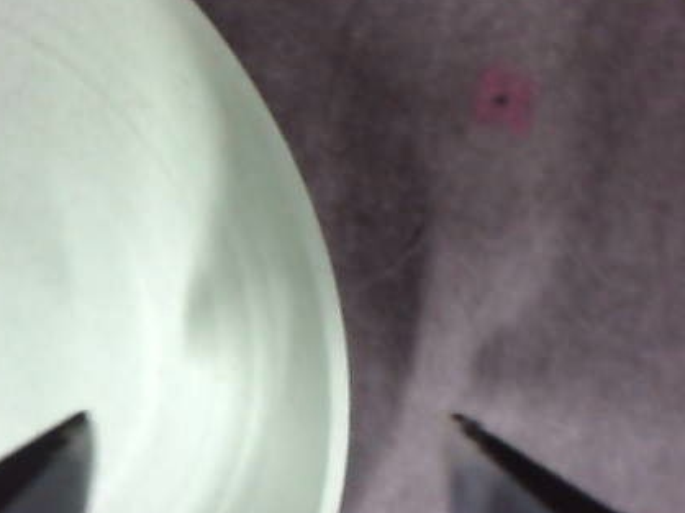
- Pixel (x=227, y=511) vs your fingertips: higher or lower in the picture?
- Lower.
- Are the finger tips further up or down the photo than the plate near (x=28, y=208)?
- Down.
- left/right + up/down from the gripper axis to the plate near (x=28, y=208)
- 0.056 m left, then 0.030 m up.
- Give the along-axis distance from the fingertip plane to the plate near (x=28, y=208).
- 0.045 m.
